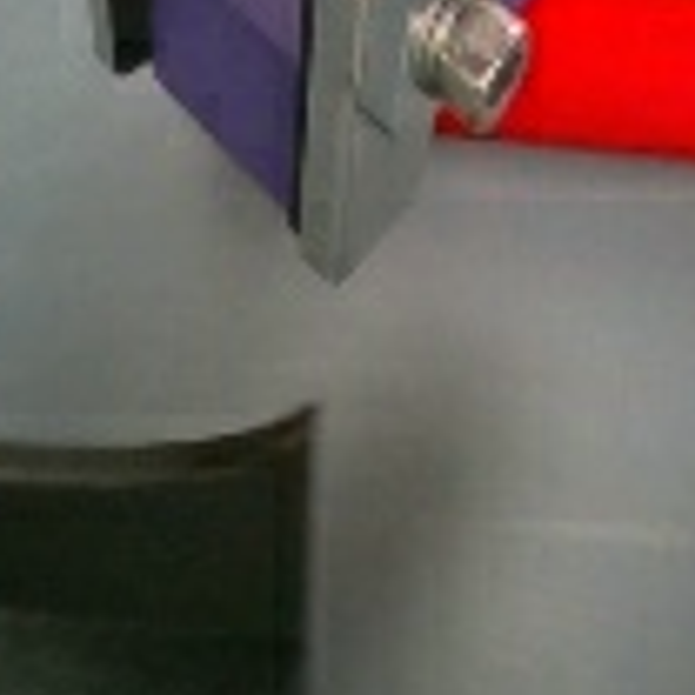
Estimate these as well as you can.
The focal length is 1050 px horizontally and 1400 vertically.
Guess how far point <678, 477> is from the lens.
Approximately 27.9 cm.

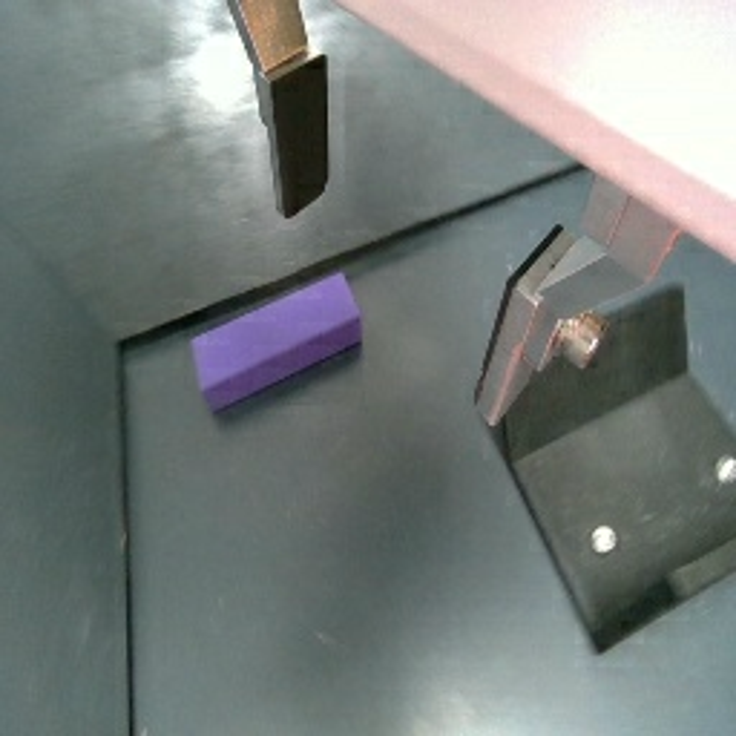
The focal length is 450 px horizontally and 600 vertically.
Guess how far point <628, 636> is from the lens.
Approximately 20.3 cm.

